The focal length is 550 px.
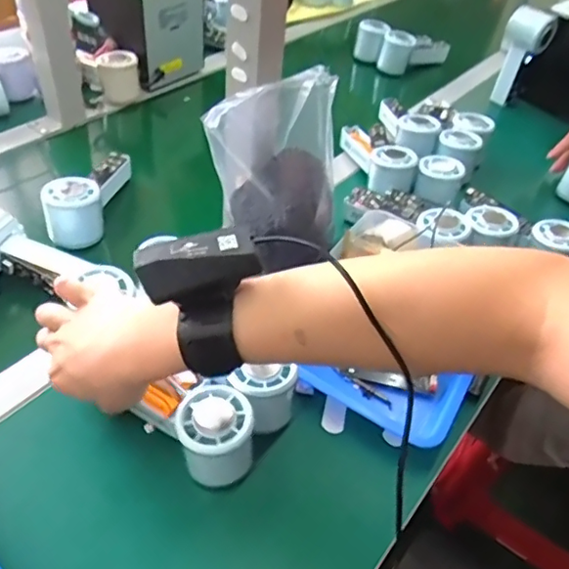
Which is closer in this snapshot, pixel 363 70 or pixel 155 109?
pixel 155 109

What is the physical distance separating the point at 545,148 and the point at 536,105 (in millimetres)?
85

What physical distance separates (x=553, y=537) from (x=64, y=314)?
992 millimetres

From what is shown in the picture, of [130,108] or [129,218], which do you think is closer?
[130,108]

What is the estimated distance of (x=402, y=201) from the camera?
65.9 cm

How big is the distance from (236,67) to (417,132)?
0.32 metres

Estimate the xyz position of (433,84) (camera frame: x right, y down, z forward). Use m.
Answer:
(0.313, -0.419, 1.164)

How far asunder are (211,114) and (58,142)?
546mm

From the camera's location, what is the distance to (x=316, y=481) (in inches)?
18.93

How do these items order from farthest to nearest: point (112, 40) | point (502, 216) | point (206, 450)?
point (112, 40), point (502, 216), point (206, 450)

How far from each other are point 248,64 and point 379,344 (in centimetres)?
30.8

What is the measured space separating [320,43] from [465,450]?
98.1cm

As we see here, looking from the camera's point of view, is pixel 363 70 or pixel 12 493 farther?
pixel 363 70

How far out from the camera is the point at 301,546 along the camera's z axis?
1.552ft

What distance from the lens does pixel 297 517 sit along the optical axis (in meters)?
0.48

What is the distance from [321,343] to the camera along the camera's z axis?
32.2 centimetres

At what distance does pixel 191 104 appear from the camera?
87.8 cm

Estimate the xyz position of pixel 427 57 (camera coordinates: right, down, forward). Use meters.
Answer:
(0.262, -0.416, 1.015)

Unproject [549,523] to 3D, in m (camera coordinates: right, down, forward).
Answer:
(0.486, 0.438, 1.016)

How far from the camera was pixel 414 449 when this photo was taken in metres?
0.46

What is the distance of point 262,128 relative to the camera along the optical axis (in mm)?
527

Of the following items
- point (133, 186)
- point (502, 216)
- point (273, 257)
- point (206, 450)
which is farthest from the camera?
point (133, 186)

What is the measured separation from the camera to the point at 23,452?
0.43 meters
